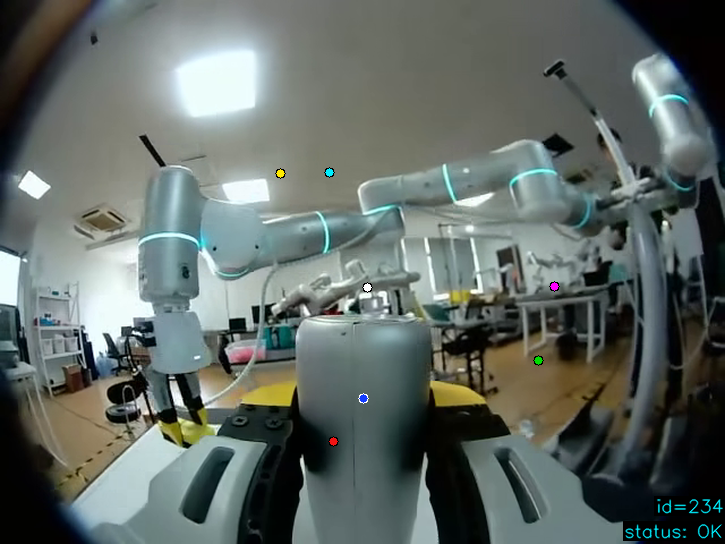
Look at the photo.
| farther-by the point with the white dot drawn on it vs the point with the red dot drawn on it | 1.48 m |
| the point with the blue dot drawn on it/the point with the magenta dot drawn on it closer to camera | the point with the blue dot drawn on it |
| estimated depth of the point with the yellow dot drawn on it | 2.60 m |
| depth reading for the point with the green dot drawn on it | 2.28 m |
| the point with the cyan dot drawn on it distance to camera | 2.79 m |
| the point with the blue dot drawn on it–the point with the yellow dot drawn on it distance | 3.06 m |
